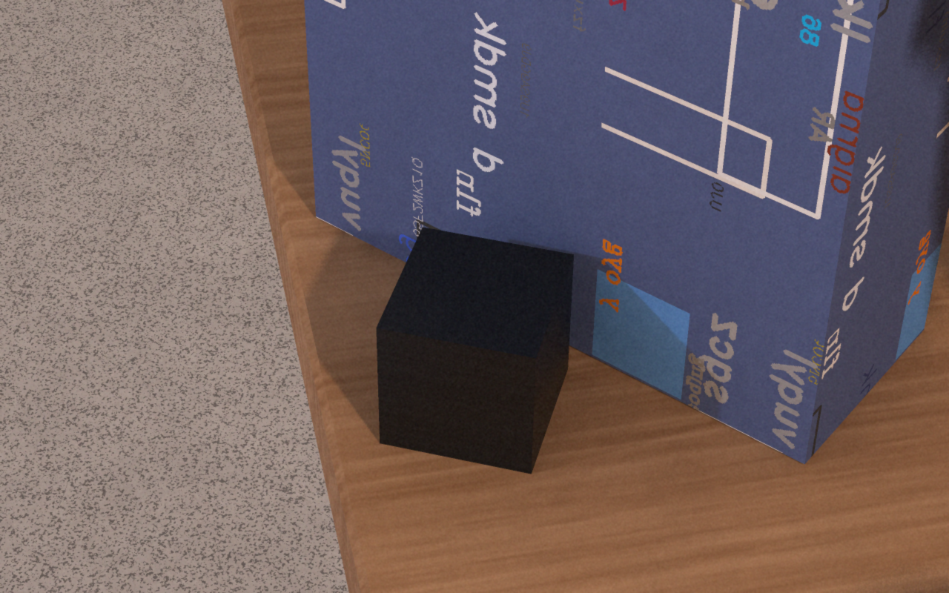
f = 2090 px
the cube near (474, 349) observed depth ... 48.9 centimeters
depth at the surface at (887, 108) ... 45.5 centimeters
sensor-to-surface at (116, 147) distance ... 208.0 centimeters
